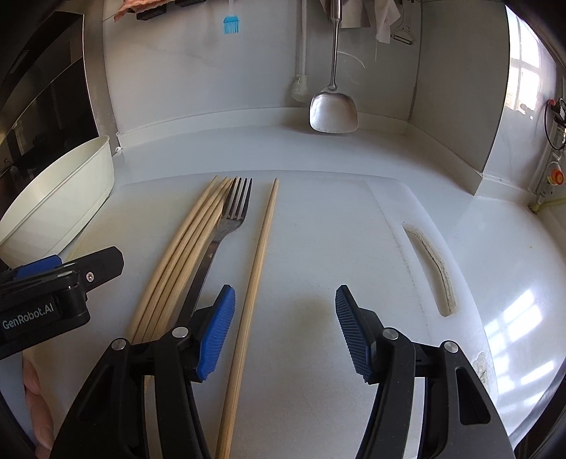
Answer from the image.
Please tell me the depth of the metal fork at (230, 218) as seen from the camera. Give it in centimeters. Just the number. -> 18.0
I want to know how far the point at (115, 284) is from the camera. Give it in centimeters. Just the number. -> 13.3
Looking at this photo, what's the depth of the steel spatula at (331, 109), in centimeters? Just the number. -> 34.4
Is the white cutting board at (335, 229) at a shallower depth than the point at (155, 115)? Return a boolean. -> True
